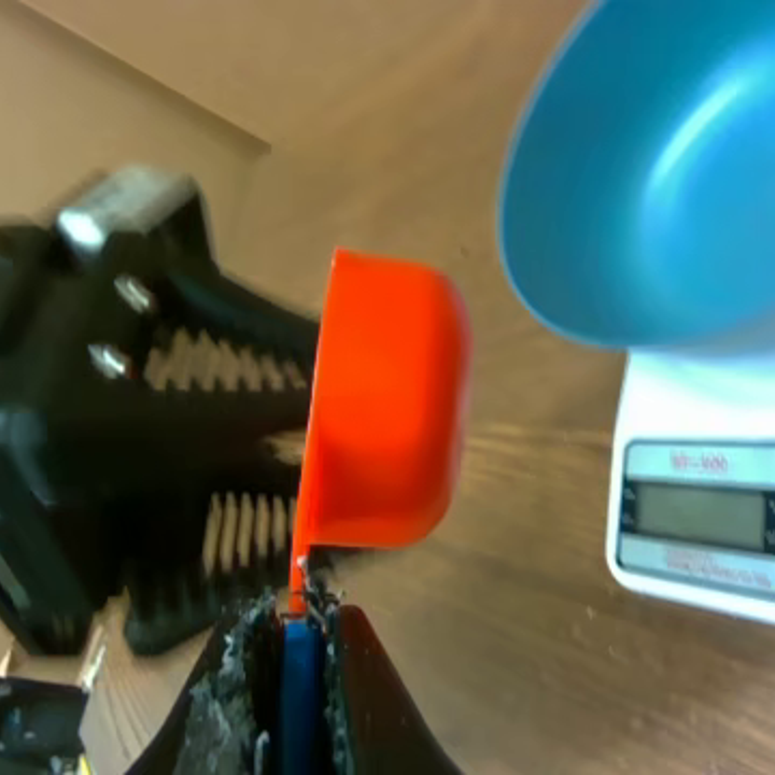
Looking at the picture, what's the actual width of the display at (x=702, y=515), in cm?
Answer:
2.0 centimetres
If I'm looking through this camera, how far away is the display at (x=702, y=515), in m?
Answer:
0.265 metres
